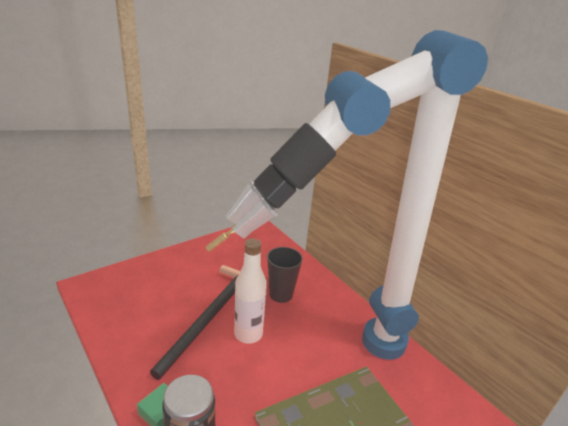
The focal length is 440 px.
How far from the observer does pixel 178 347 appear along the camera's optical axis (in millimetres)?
834

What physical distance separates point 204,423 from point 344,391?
0.284m

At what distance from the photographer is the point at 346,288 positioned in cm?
106.0

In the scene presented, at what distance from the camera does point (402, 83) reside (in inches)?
23.55

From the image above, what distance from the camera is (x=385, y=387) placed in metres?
0.822

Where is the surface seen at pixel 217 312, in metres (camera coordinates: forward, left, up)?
(0.937, 0.144, -0.215)

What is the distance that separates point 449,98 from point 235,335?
1.972ft

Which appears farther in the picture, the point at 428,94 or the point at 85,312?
the point at 85,312

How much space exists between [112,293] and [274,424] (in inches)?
19.09

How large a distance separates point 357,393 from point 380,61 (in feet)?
2.481

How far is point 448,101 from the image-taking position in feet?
2.020

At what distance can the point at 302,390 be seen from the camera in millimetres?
802

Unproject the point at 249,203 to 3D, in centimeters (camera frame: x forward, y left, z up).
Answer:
(67.2, 5.3, 1.4)

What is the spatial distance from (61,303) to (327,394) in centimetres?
147.4

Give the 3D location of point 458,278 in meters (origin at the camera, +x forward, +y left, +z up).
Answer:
(1.039, -0.416, -0.156)

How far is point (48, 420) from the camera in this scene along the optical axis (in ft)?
4.561

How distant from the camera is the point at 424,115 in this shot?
2.093 feet

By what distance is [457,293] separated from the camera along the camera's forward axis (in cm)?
105.2

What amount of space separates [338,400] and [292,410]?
87 millimetres
